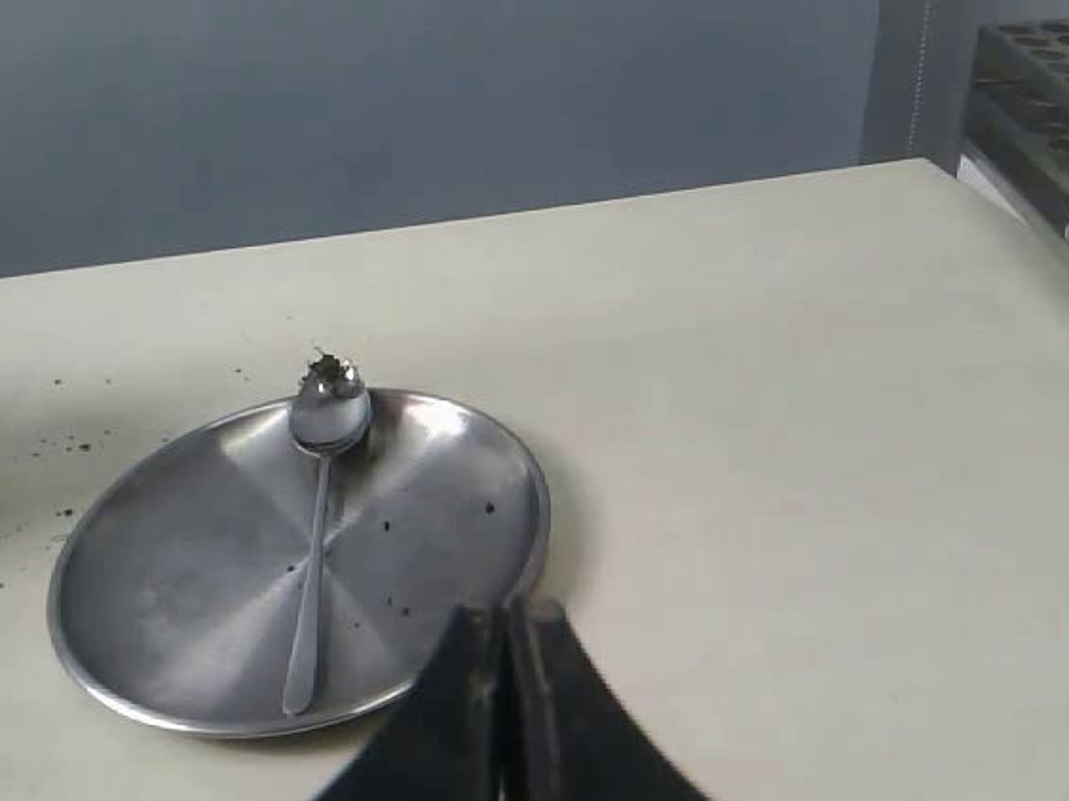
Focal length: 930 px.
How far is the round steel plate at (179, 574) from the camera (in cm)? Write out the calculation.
Physical size ≈ 20.2 cm
Edge pixels: (58, 650), (541, 477)
Size in the image = sqrt((541 - 58)^2 + (650 - 477)^2) = 513 px
Distance from the camera = focal length * physical size / size in the image = 930 * 20.2 / 513 = 36.6 cm
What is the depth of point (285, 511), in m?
0.43
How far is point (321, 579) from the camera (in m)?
0.39
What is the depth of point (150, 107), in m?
0.83
